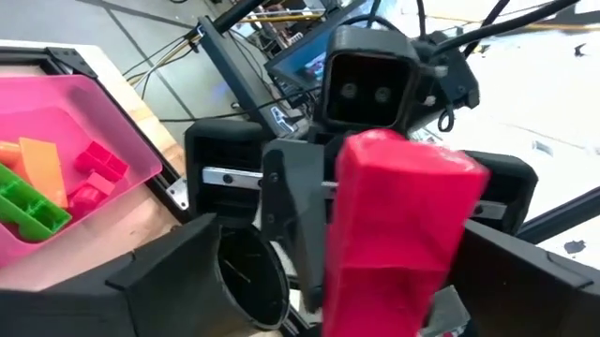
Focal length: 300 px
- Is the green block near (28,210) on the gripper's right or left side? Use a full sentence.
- Relative to the end effector, the green block near (28,210) falls on the left.
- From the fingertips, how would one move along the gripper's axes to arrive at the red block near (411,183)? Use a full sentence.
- Reaching the red block near (411,183) means the fingers travel 0.6 inches to the right, 1.1 inches up and 1.1 inches back.
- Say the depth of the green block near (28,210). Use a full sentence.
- The green block near (28,210) lies at roughly 12.7 inches from the camera.
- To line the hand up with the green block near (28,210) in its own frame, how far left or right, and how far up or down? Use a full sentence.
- The in-plane displacement from the gripper axis to the green block near (28,210) amounts to 12.1 inches to the left and 3.7 inches down.
